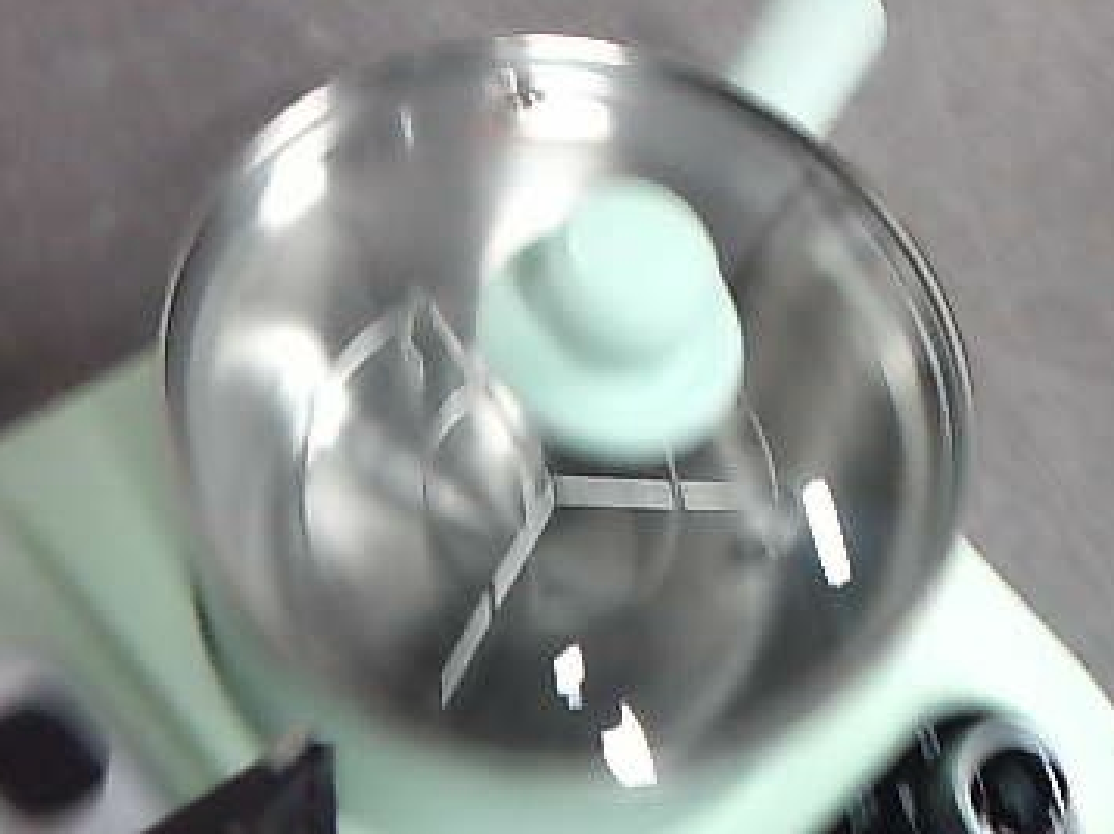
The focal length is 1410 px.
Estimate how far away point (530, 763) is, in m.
0.250
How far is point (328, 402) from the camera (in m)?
0.275
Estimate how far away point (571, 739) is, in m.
0.257
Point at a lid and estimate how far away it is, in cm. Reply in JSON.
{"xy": [567, 421], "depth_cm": 24.9}
